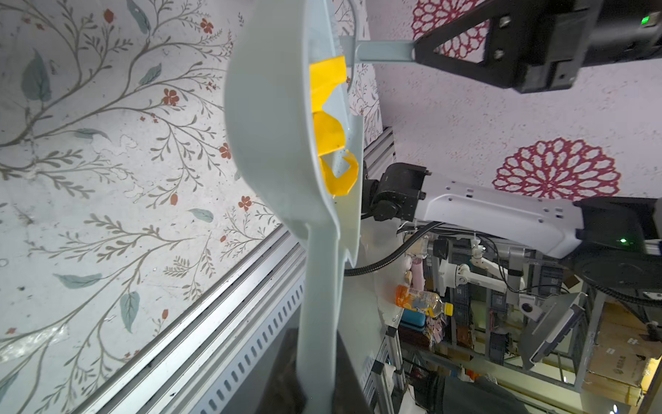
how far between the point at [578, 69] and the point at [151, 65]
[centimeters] 33.5 cm
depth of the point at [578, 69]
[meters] 0.184 m
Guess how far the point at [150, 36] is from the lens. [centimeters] 20.8 cm
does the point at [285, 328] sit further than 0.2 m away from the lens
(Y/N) Y
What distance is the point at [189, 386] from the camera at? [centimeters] 25.8 cm
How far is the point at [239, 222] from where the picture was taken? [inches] 11.8 in
